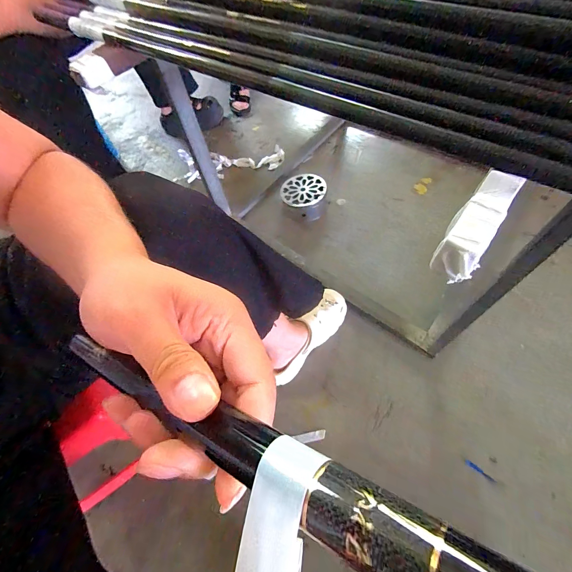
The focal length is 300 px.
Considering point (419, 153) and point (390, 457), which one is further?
point (419, 153)

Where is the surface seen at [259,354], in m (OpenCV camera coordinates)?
(-0.012, 0.031, 0.137)

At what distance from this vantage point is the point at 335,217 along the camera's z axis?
2.873 feet

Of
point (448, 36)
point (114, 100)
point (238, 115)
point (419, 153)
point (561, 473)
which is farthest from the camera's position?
point (114, 100)

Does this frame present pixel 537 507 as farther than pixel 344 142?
No

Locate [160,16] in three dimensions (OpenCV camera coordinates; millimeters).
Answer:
(-163, -351, 388)

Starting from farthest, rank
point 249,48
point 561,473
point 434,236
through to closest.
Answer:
1. point 434,236
2. point 561,473
3. point 249,48

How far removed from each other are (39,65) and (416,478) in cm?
111.6

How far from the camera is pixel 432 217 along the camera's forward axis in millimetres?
819

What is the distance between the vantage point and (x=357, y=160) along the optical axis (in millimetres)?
1001

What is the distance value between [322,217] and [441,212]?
32.6cm

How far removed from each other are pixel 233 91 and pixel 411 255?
91.3 centimetres

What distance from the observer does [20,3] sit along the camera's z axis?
0.540 meters

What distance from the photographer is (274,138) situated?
107.2cm

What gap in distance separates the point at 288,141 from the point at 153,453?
111.7 cm

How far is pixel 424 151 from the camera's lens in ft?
3.206

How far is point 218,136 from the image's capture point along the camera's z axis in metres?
1.097

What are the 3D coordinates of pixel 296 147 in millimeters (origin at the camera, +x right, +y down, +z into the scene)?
(37, -485, 1049)

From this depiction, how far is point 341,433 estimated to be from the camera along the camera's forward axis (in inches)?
24.19

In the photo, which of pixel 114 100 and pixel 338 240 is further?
pixel 114 100

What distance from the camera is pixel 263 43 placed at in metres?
0.329

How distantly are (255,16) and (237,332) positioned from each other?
38.6cm

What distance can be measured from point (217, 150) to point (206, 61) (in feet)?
2.700
